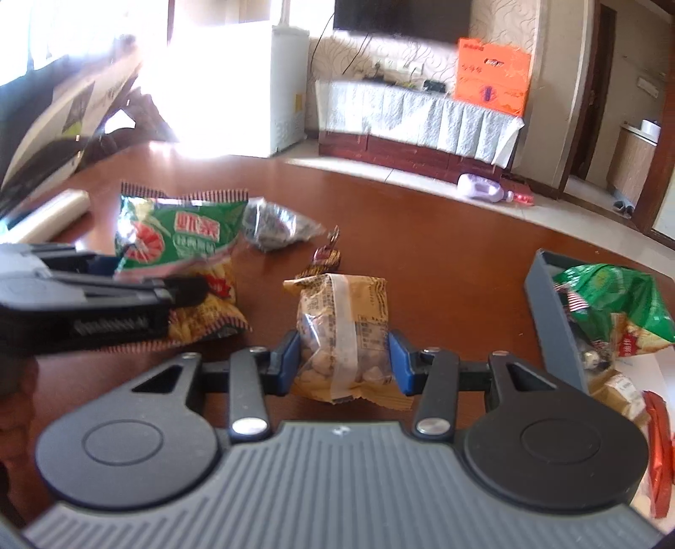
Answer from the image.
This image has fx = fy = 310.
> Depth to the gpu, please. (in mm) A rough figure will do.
Not in this picture
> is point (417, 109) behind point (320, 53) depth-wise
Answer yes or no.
No
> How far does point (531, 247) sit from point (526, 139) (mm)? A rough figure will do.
1989
